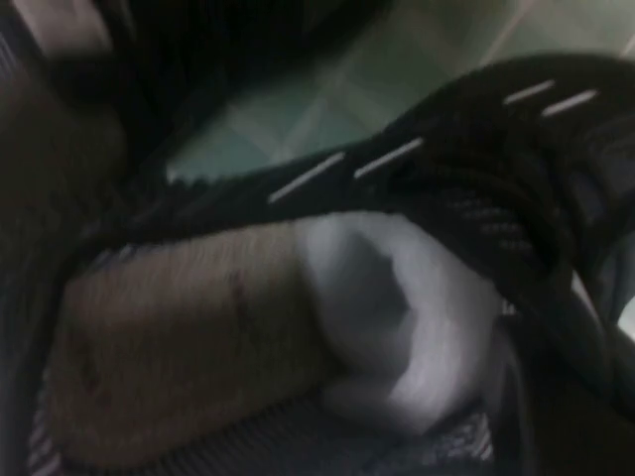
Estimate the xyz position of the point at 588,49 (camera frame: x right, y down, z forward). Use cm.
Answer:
(12.1, -9.0, 26.9)

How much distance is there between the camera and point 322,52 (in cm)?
26.7

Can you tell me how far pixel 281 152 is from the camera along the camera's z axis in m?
0.274

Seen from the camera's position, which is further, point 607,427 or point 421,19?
point 421,19

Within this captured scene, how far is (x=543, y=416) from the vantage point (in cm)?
7.5

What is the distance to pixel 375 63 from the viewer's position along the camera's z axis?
26.8cm

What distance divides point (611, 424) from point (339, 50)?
225mm

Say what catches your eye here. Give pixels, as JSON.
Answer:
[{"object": "white paper stuffing", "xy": [397, 317]}]

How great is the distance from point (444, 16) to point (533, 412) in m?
0.227

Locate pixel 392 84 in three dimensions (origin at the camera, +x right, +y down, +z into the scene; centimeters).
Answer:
(3.4, -7.4, 27.0)

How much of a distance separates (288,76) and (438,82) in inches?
2.63

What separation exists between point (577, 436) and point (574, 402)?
1.1cm

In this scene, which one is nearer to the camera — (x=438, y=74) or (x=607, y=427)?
(x=607, y=427)

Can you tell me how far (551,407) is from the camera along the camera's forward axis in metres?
0.078

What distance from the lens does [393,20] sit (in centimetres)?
26.6

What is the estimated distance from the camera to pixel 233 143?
272 mm

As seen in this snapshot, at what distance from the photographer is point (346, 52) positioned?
267 millimetres
